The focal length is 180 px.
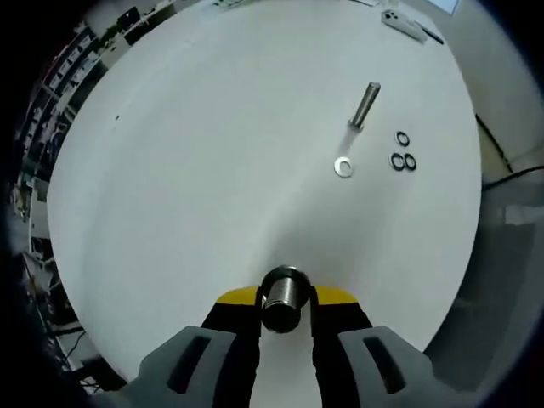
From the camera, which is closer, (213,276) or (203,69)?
(213,276)

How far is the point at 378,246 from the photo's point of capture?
143 mm

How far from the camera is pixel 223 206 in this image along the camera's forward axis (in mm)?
155

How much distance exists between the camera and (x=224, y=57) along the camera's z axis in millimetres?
194

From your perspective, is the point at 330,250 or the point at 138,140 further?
the point at 138,140

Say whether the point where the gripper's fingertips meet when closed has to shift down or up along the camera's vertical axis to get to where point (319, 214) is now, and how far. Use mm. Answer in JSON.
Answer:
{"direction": "up", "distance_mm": 44}

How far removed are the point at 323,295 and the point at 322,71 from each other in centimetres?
24.0

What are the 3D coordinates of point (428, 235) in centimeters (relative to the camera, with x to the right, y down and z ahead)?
(14.9, 2.9, 14.1)

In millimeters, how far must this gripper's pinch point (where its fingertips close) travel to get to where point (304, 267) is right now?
27

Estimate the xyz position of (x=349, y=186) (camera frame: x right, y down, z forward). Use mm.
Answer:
(58, -19, 153)

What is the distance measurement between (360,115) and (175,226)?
0.208 metres

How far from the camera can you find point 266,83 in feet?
0.582

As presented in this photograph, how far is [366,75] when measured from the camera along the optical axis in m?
0.177

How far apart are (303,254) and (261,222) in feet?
0.147

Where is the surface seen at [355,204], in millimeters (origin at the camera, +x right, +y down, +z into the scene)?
(63, -3, 150)

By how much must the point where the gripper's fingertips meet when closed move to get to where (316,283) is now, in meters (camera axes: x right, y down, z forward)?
(0.030, 0.014, 0.016)

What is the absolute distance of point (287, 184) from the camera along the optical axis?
0.155 metres

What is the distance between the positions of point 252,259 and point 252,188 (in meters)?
0.062

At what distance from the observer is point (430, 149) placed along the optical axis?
0.512ft

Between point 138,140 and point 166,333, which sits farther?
point 138,140

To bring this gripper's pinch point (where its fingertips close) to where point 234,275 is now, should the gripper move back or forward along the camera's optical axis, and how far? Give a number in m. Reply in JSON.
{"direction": "forward", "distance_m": 0.020}

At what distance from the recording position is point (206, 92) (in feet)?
0.593

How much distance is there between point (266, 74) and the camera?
7.12 inches

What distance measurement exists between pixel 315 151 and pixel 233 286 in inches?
5.62

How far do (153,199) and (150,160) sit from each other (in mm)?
52
